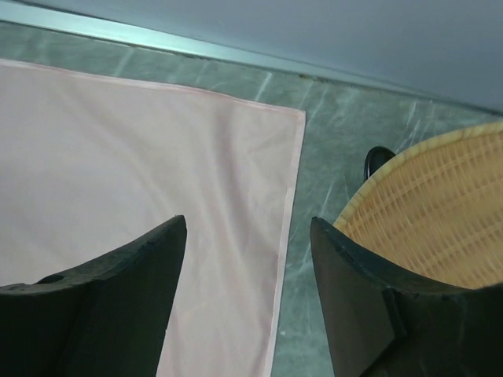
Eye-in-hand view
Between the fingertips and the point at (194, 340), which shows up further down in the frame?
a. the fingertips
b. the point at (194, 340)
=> b
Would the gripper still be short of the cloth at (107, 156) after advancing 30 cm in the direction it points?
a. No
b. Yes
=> a
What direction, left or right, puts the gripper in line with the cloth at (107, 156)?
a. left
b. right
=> a
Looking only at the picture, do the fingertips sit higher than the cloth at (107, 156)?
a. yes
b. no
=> b
